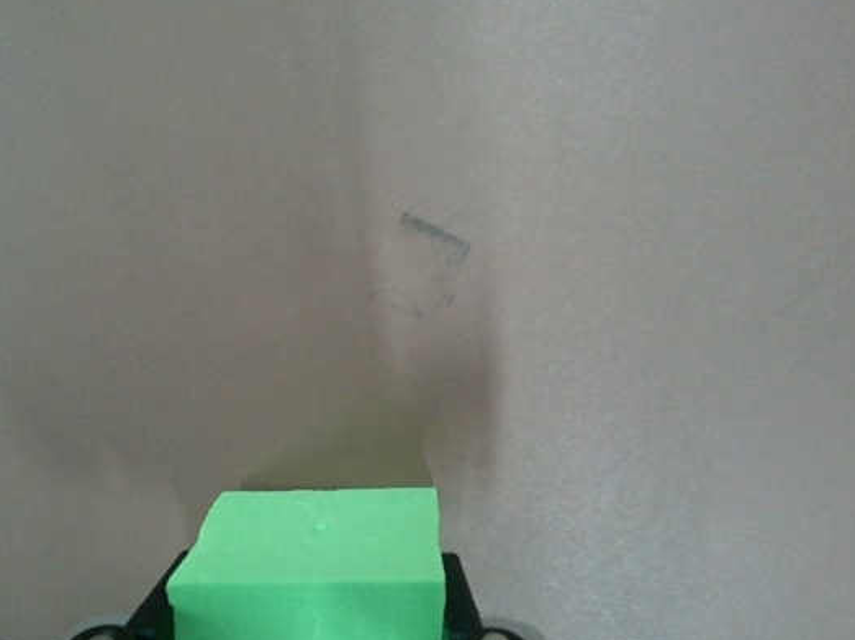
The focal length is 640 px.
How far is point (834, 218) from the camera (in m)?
0.16
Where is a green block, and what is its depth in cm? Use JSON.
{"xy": [307, 596], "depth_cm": 12.5}
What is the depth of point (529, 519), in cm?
17.6
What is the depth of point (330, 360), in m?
0.18
